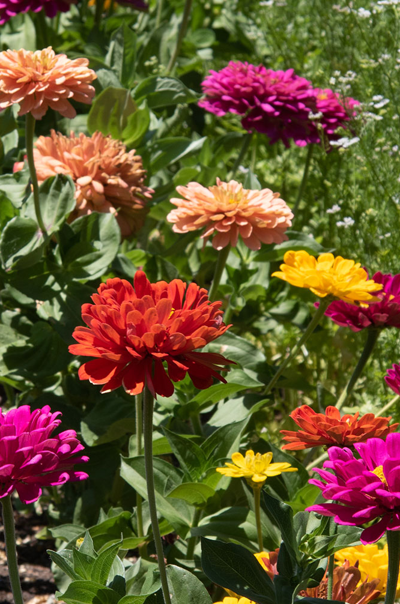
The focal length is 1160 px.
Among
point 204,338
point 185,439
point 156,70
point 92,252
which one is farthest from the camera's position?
point 156,70

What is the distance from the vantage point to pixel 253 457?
1386mm

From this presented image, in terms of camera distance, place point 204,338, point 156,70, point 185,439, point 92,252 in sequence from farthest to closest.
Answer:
1. point 156,70
2. point 92,252
3. point 185,439
4. point 204,338

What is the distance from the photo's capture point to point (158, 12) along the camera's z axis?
278cm

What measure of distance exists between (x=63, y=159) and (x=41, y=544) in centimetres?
85

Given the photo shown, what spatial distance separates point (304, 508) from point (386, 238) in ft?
3.60

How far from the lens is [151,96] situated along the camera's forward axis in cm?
241

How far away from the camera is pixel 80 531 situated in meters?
1.70

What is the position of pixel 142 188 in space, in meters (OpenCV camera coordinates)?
(-0.10, -0.20, 2.06)

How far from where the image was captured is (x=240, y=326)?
2.34 metres

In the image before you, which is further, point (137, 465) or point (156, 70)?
point (156, 70)

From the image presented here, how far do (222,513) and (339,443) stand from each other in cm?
36

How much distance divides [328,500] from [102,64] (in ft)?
4.96

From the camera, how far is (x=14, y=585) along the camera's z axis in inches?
50.5

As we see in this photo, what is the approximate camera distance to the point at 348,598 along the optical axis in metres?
1.63

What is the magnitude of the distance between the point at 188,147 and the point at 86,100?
22.0 inches

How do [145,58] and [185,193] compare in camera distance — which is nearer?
[185,193]

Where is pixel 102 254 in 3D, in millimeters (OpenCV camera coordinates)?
(-177, -86, 2095)

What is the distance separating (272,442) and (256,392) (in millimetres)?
252

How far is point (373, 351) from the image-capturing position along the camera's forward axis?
2.35m

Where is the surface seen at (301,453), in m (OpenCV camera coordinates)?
(0.18, 0.27, 2.08)

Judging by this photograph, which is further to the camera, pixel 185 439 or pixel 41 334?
pixel 41 334

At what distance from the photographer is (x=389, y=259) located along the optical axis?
7.82ft
